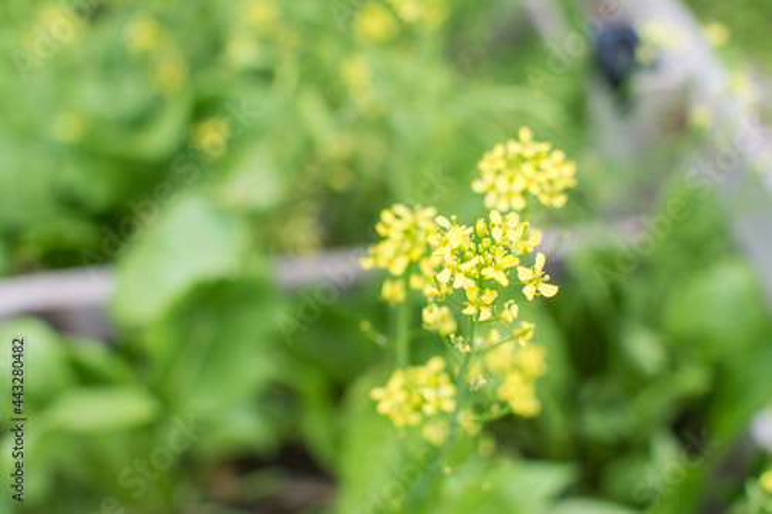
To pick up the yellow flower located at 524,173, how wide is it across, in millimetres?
43 mm
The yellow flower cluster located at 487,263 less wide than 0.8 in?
no
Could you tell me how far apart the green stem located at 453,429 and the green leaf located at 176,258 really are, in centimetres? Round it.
34 cm
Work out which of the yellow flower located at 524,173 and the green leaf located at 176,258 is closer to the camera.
the yellow flower
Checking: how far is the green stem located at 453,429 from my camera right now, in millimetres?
492 mm
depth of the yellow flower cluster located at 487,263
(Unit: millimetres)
445 mm
